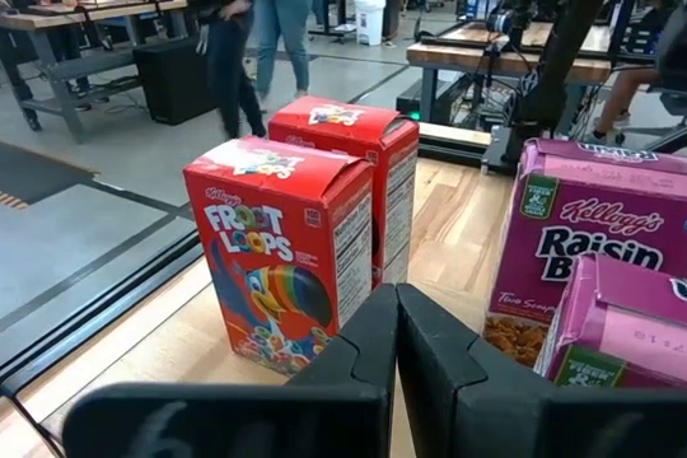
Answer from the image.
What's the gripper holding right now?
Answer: Nothing, its fingers are closed with no object between them.
Before the grasp: does the red printed cardboard cereal box at x=280, y=260 fit within a 0.06 m grip aperture?
Answer: No.
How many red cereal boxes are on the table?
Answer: There are two red cereal boxes.
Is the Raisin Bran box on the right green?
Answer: No, it's purple.
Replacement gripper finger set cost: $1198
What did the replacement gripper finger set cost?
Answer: $1198
